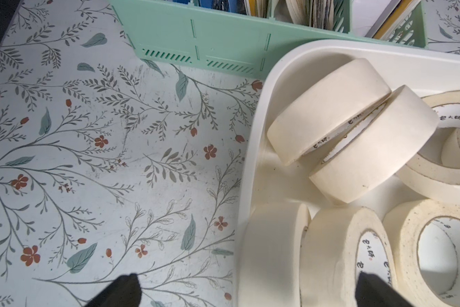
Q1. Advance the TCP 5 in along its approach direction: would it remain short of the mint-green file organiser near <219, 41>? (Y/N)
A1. Y

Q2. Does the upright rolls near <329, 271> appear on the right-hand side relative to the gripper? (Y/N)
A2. Y

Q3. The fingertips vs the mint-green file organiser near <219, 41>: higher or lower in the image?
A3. lower

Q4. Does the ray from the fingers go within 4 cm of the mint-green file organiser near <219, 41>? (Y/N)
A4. N

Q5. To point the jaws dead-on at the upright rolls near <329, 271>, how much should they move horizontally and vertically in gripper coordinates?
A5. right by 6.1 cm; down by 5.7 cm

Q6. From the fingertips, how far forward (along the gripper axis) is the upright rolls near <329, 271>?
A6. ~5.1 cm

